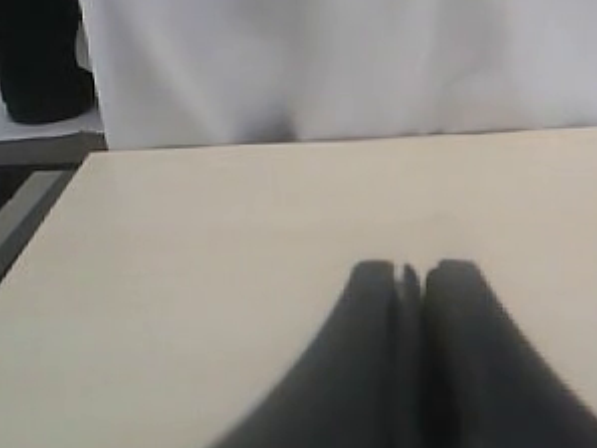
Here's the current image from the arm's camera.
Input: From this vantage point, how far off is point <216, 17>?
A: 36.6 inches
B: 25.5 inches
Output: B
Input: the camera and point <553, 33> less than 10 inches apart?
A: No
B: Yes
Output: A
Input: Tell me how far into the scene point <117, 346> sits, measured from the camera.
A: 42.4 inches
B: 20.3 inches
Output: B
